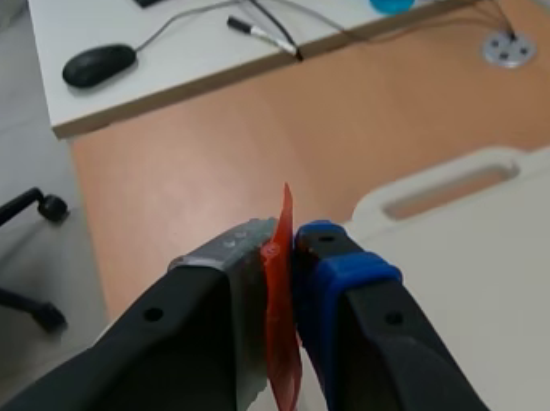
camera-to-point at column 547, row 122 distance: 75.5 cm.
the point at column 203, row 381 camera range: 9.7 cm.
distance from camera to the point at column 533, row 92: 79.2 cm.
